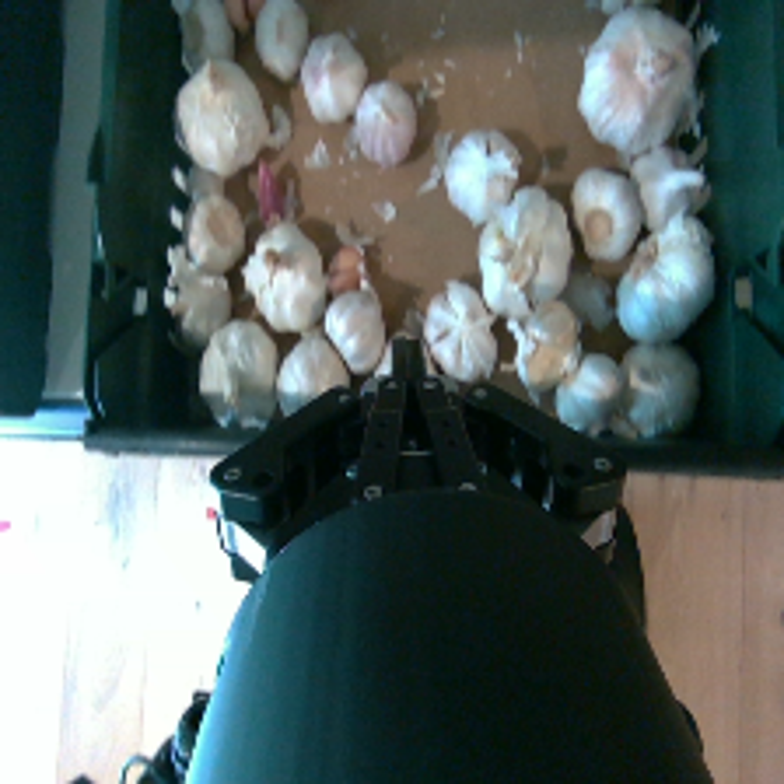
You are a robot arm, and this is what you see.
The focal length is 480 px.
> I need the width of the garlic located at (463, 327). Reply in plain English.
Maybe 3.8 cm.
